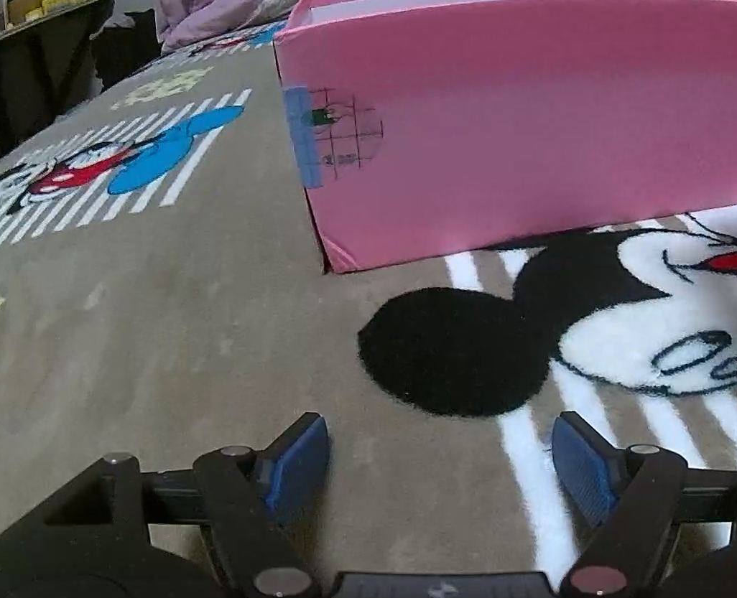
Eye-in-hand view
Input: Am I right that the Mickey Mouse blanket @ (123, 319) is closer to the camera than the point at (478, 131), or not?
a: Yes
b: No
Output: b: No
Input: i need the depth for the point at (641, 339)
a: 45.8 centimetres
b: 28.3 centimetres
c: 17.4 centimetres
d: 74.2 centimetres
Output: c: 17.4 centimetres
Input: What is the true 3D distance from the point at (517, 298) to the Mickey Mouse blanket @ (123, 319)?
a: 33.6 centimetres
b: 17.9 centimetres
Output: b: 17.9 centimetres
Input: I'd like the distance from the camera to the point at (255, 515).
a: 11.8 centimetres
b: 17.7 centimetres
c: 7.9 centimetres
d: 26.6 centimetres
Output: c: 7.9 centimetres
